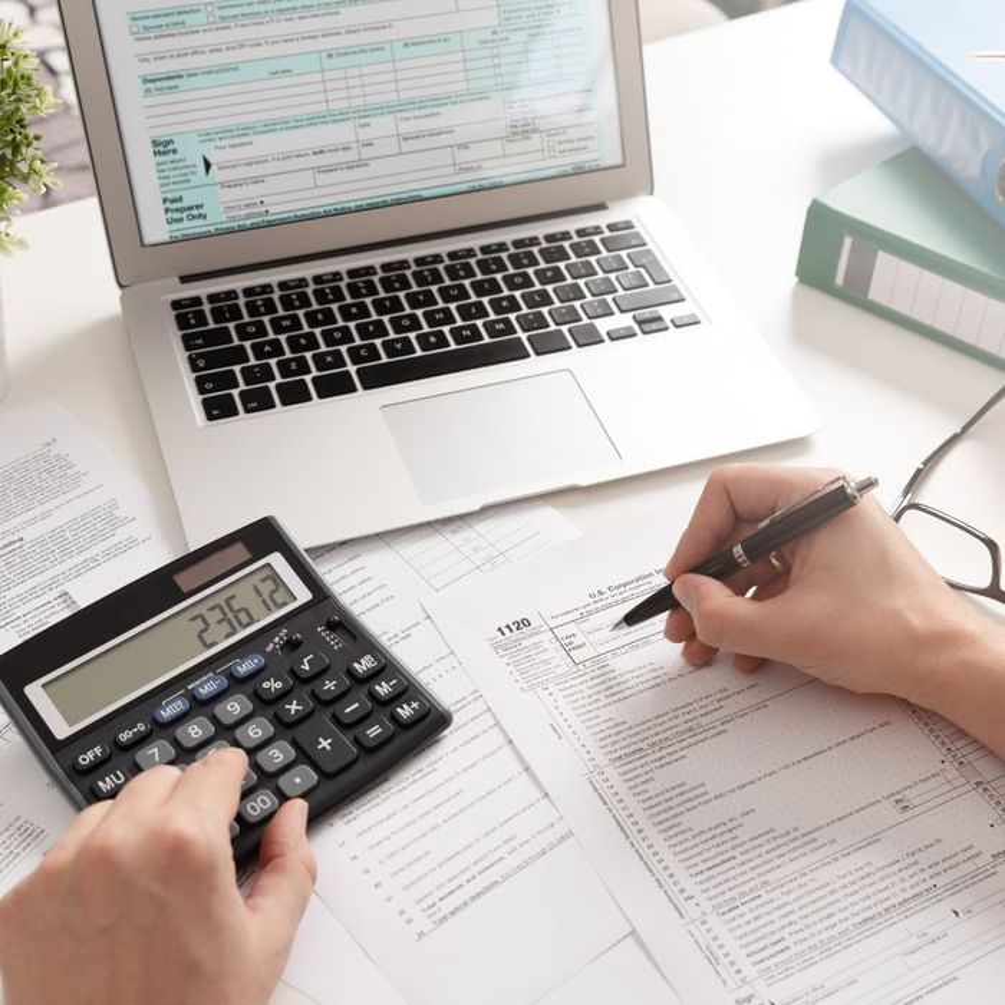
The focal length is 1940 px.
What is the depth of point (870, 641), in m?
0.81
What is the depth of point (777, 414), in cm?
95.8
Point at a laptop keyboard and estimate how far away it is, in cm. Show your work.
Position in the image: (425, 319)
Edge pixels: (188, 358), (666, 276)
Size in pixels = √((666 - 188)² + (358 - 276)²) = 485 px
Actual size ≈ 25.1 cm
Distance = focal length · actual size / size in pixels = 1940 · 25.1 / 485 = 100.4 cm
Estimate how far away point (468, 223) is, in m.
1.06
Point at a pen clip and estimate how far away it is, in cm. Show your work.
Position in the image: (806, 500)
Edge pixels: (757, 527), (847, 478)
Size in pixels = √((847 - 757)² + (527 - 478)²) = 102 px
Actual size ≈ 4.4 cm
Distance = focal length · actual size / size in pixels = 1940 · 4.4 / 102 = 83.7 cm
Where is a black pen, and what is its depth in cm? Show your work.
Position in the image: (761, 540)
Edge pixels: (615, 626), (873, 480)
Size in pixels = √((873 - 615)² + (626 - 480)²) = 296 px
Actual size ≈ 12.6 cm
Distance = focal length · actual size / size in pixels = 1940 · 12.6 / 296 = 82.6 cm
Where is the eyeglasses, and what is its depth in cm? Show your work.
Position in the image: (951, 533)
Edge pixels: (936, 447), (965, 590)
Size in pixels = √((965 - 936)² + (590 - 447)²) = 146 px
Actual size ≈ 6.8 cm
Distance = focal length · actual size / size in pixels = 1940 · 6.8 / 146 = 90.4 cm
